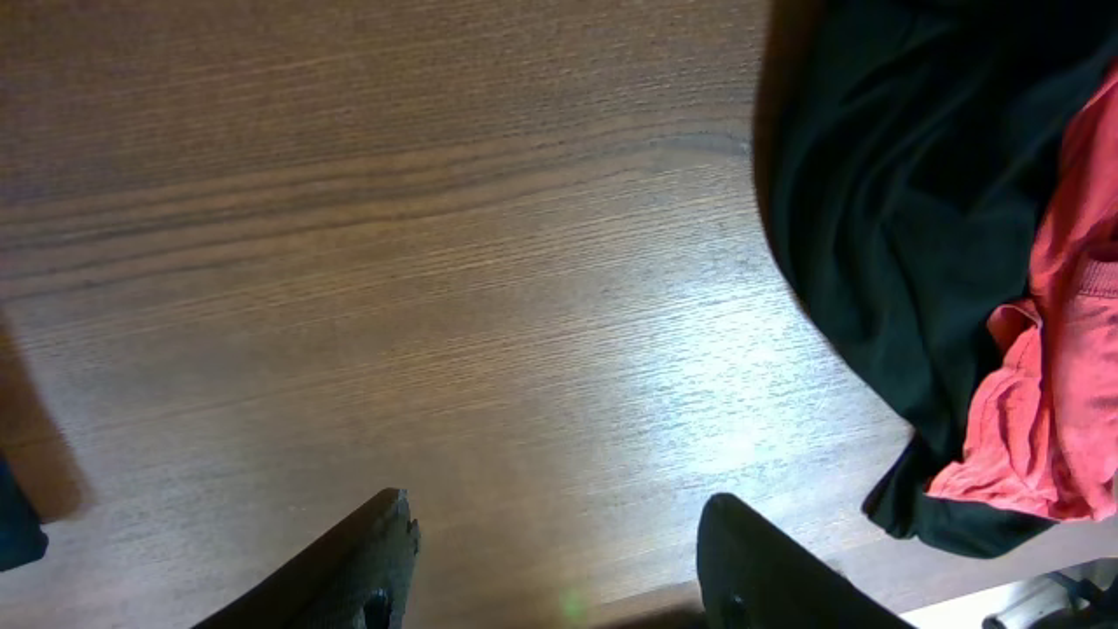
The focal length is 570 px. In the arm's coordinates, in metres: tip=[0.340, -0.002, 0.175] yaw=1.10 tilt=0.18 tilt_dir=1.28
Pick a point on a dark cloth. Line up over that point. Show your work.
Dark cloth: pixel (949, 84)
Where the gripper would land: (484, 237)
Gap right in the picture ≈ 0.194 m
Gap up in the picture ≈ 0.066 m
Picture right, in the arm's axes = (cos(yaw), sin(yaw)) = (cos(1.10), sin(1.10)) = (0.454, 0.891)
Picture up, in the arm's axes = (-sin(yaw), cos(yaw)) = (-0.891, 0.454)
Move = gap right × picture right + gap up × picture up = 0.194 × (0.454, 0.891) + 0.066 × (-0.891, 0.454) = (0.029, 0.203) m
Goal = tip + move = (0.340, -0.002) + (0.029, 0.203) = (0.369, 0.201) m
Length of the move = √(0.029² + 0.203²) = 0.205 m
Lined up already (within 0.02 m)? 0.205 ≥ 0.02, so no
